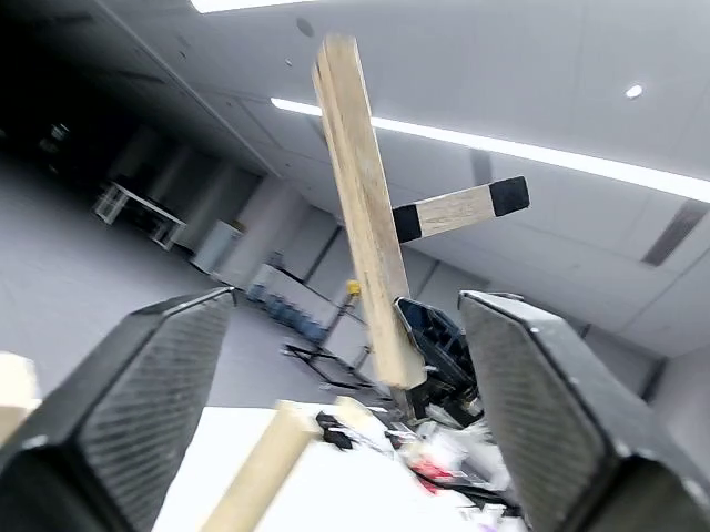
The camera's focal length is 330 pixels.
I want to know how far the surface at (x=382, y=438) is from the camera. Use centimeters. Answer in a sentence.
I'd estimate 103.1 centimetres.
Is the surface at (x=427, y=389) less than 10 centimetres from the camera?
no
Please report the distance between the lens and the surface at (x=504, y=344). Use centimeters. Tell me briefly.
Estimated at 7.0 centimetres.
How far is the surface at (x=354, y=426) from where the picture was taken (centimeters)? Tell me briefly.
About 100.2 centimetres.
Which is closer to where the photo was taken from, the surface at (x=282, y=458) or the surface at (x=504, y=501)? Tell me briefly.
The surface at (x=282, y=458).
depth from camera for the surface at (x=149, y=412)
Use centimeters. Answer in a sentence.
Its depth is about 6.1 centimetres.
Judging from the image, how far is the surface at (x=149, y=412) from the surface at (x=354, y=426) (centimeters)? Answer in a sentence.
I'd say 102.3 centimetres.
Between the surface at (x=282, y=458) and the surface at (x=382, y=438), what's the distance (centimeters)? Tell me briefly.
Around 88.0 centimetres.
